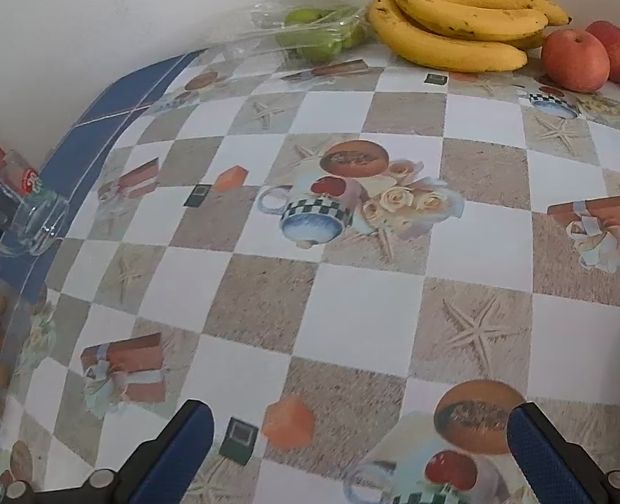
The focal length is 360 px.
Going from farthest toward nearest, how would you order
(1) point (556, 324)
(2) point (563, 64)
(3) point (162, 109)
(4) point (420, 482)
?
(3) point (162, 109) → (2) point (563, 64) → (1) point (556, 324) → (4) point (420, 482)

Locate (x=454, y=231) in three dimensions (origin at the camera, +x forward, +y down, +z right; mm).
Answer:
(214, -15, 92)

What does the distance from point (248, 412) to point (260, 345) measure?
41 millimetres

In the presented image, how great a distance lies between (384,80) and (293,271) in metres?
0.219

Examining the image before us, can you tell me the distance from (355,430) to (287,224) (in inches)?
5.77

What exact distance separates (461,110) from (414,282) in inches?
6.74

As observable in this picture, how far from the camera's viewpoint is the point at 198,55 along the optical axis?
50.7cm

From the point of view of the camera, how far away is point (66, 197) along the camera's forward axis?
1.305 feet

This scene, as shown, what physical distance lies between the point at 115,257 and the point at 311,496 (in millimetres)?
259

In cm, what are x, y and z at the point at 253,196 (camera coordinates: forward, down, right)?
(27.9, -4.4, -4.6)

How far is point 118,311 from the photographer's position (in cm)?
25.9

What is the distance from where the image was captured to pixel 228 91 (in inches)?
15.07

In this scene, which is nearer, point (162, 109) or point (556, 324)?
point (556, 324)

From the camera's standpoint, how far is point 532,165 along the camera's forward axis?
224 millimetres

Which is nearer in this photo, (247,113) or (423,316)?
(423,316)

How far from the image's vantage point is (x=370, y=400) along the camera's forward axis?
174mm

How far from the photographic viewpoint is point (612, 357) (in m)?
0.142

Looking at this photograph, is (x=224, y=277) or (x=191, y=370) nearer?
(x=191, y=370)

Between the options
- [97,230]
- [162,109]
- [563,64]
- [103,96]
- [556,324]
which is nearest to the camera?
[556,324]

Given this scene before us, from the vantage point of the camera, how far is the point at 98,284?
0.932 feet

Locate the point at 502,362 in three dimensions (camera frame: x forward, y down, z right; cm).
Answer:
(16.4, 5.8, 10.3)

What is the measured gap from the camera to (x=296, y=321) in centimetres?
21.1

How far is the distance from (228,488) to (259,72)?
0.424 meters
